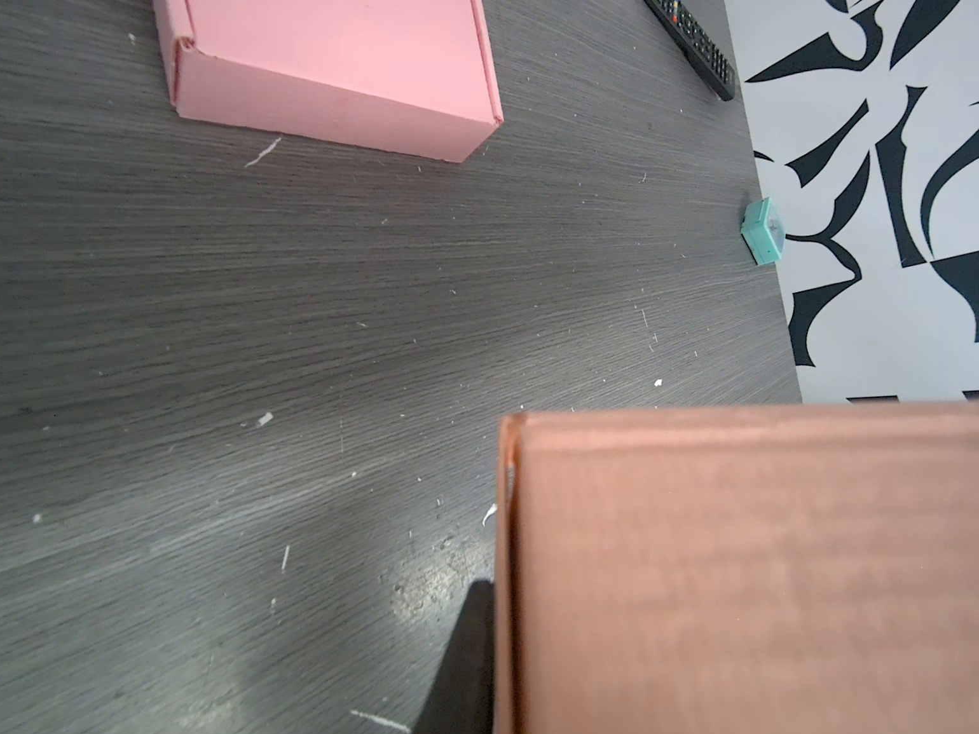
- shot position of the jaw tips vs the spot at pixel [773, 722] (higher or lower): Higher.
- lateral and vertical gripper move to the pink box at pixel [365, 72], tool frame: Left 2.4 in and up 4.4 in.
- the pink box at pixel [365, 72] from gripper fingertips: 8.3 in.
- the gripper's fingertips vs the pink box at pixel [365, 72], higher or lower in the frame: Lower.
